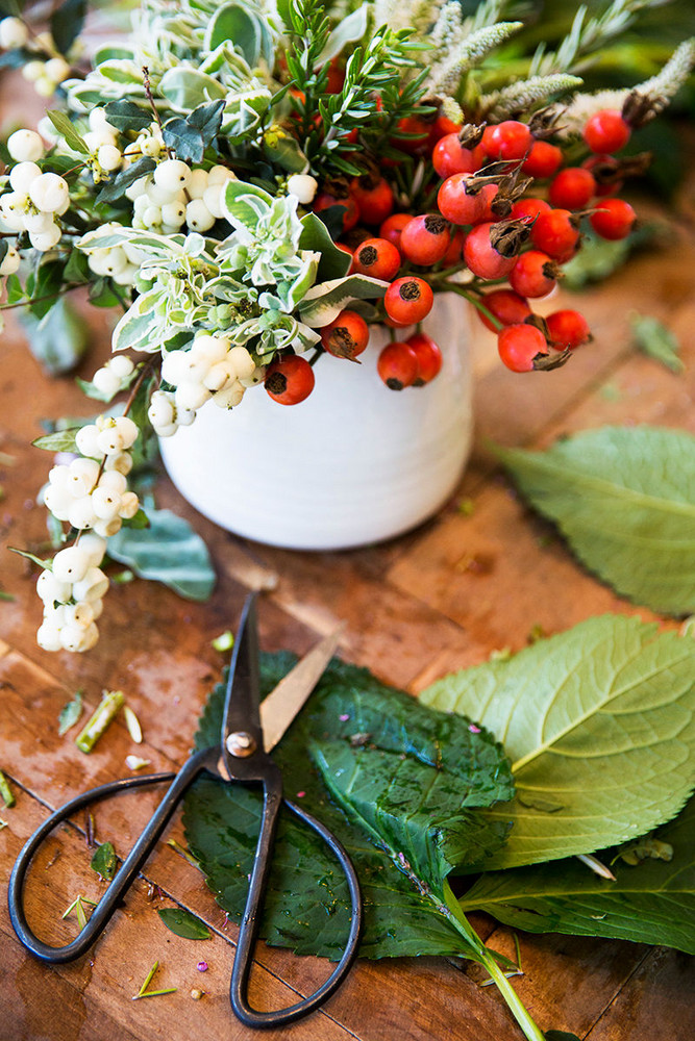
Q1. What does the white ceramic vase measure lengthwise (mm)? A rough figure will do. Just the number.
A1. 114

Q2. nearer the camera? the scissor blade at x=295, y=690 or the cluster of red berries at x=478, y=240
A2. cluster of red berries

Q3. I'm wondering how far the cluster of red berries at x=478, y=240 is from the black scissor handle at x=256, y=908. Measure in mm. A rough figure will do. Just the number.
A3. 229

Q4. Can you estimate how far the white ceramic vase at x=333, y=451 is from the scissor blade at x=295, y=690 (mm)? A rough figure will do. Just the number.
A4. 91

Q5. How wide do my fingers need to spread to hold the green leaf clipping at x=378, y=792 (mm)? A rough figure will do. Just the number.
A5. 110

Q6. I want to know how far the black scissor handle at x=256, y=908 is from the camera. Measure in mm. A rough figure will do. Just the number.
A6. 410

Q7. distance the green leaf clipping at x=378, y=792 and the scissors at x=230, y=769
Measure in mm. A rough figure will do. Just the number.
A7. 52

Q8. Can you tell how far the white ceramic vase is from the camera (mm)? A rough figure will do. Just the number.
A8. 468

